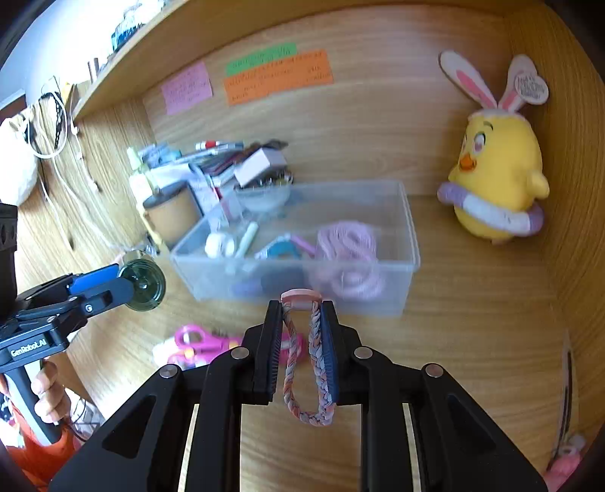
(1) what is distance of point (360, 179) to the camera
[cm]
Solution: about 40.4 cm
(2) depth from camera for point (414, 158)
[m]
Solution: about 0.343 m
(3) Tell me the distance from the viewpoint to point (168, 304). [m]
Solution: about 0.296 m
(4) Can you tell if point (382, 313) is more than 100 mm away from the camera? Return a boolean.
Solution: true
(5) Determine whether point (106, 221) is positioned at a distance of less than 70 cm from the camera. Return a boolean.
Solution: true
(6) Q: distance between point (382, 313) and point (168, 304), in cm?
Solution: about 28.4 cm
